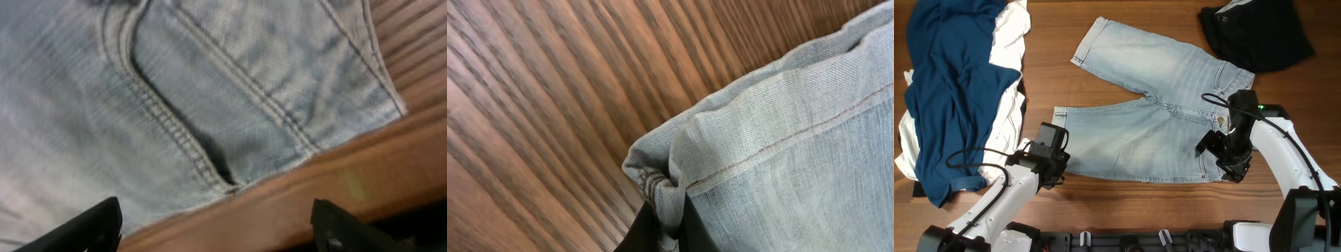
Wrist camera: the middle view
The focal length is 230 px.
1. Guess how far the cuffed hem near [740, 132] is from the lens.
3.8in.
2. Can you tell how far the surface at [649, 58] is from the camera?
3.3in.
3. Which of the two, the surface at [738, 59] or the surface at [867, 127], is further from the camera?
The surface at [867, 127].
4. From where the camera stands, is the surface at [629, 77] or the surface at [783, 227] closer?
The surface at [629, 77].
